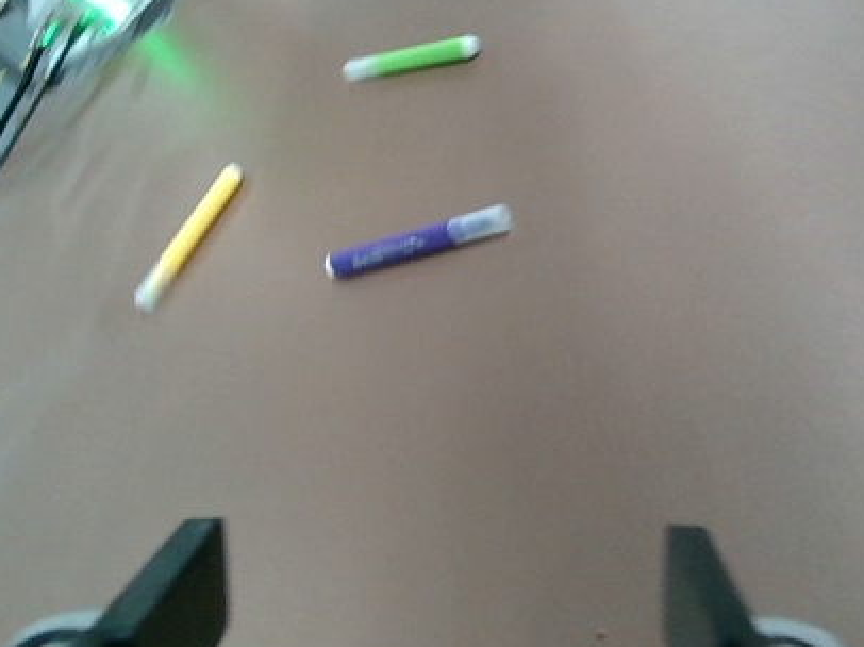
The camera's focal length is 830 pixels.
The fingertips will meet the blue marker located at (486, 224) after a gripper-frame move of 0.00 m right, 0.04 m up and 0.33 m forward.
